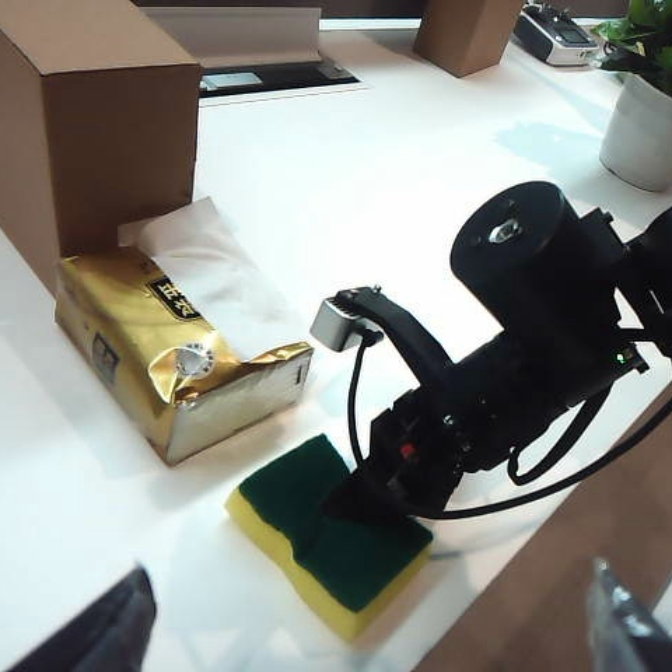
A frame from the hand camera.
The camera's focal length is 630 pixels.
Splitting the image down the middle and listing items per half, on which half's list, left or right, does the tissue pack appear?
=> left
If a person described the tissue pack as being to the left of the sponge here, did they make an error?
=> no
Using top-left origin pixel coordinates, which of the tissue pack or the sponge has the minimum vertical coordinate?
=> the tissue pack
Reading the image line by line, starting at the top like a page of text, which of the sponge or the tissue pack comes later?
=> the sponge
